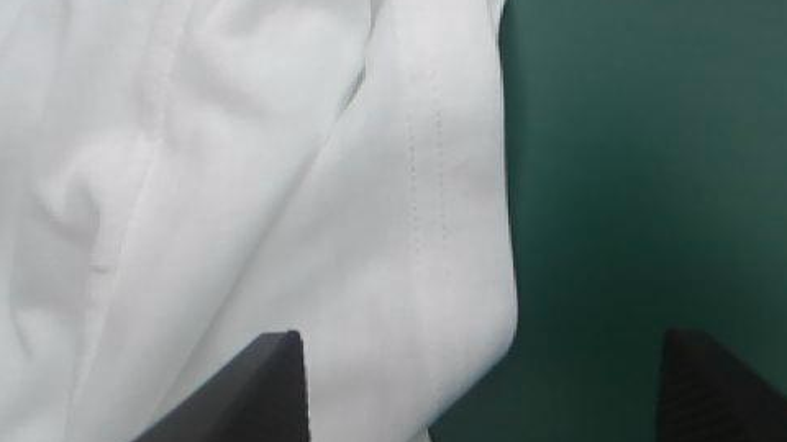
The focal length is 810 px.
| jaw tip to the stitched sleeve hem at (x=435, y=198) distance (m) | 0.06 |
